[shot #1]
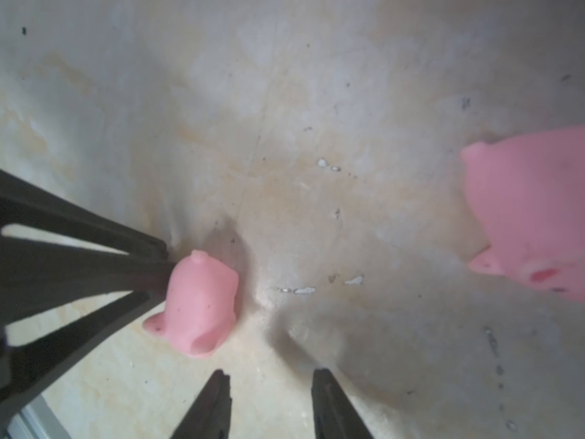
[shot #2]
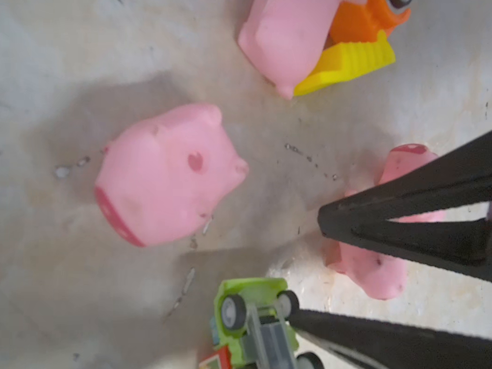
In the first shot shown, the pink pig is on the left.
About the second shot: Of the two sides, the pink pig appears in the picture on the left.
